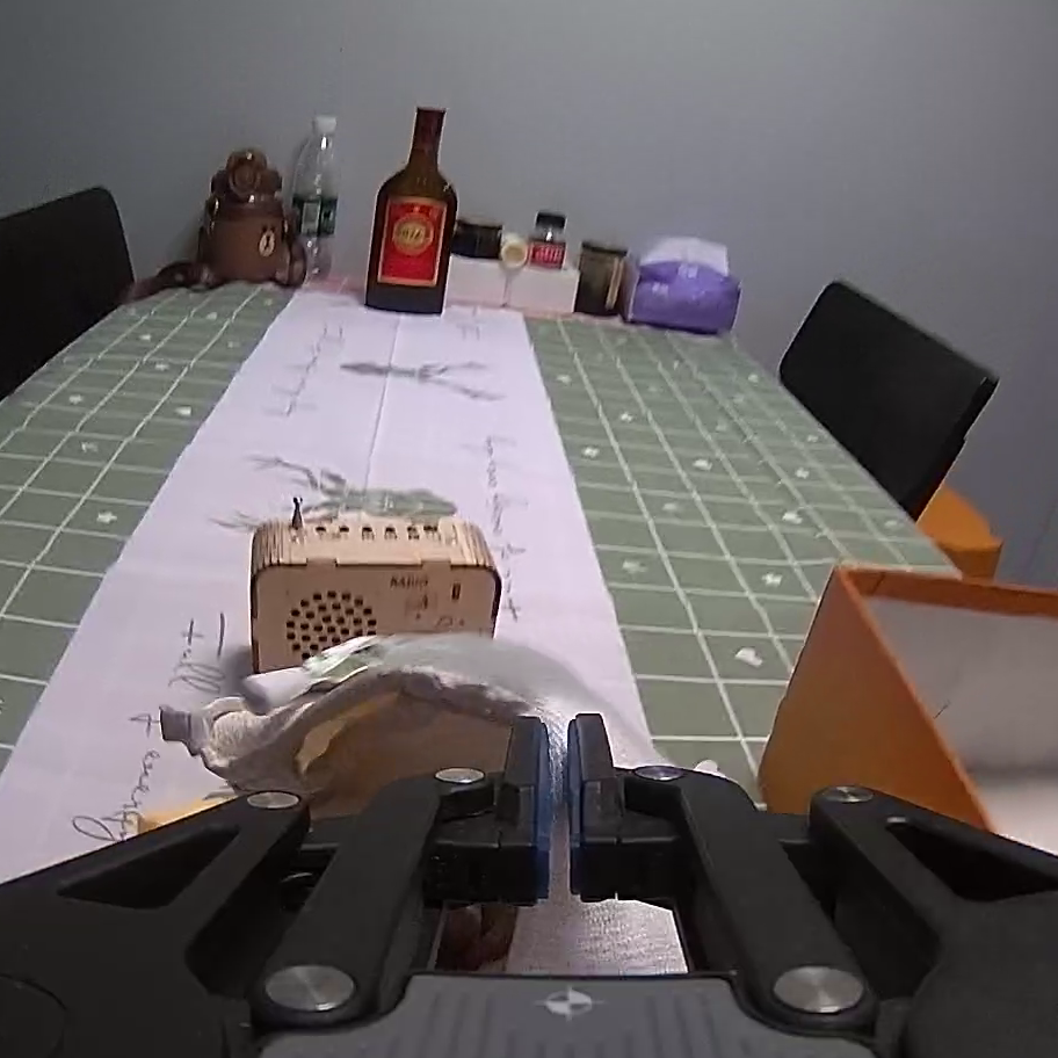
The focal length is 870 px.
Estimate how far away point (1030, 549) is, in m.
1.519
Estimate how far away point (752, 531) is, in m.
0.630
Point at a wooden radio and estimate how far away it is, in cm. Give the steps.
Pixel: (340, 579)
Opposite edges: (251, 595), (491, 556)
Size in pixels = sqrt((491 - 251)^2 + (595 - 556)^2) = 243 px
Real size ≈ 10.8 cm
Distance from the camera = focal length * real size / size in pixels = 870 * 10.8 / 243 = 38.7 cm
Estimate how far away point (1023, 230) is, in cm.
120.6
